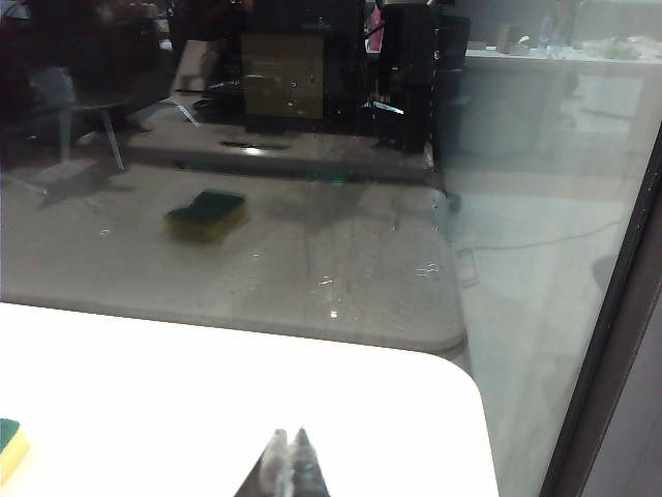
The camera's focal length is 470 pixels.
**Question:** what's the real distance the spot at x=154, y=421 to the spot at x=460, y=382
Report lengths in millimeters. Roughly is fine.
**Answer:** 239

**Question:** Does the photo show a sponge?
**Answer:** yes

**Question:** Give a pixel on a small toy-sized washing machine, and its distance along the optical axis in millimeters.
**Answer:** not in this picture

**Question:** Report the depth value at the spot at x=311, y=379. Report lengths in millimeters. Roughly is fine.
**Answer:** 384

